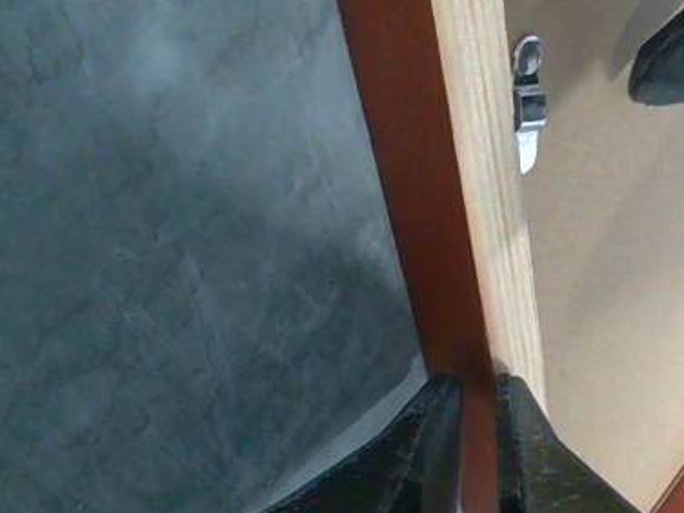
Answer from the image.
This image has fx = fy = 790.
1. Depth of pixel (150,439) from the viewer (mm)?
roughly 119 mm
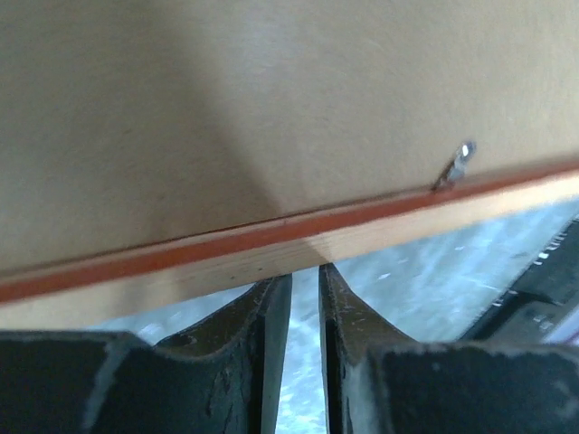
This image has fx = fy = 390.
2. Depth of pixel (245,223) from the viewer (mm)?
roughly 120 mm
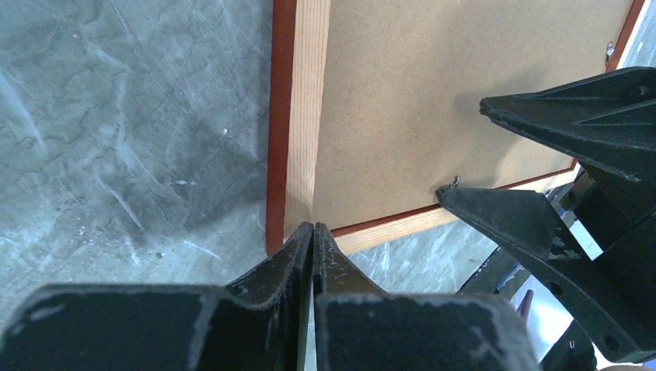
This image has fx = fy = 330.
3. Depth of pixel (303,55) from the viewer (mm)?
roughly 122 mm
